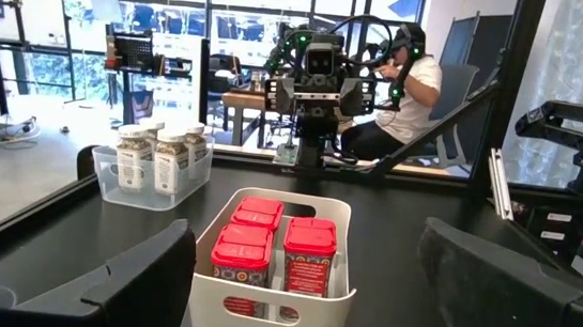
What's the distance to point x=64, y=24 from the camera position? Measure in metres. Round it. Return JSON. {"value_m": 2.90}
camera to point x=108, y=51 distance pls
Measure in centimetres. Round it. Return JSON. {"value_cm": 273}
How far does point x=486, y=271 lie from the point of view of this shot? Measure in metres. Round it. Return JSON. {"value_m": 0.08}
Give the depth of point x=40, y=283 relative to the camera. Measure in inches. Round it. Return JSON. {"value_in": 12}
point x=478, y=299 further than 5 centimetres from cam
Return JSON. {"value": true}
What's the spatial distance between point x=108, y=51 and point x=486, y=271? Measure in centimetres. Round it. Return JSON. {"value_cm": 319}
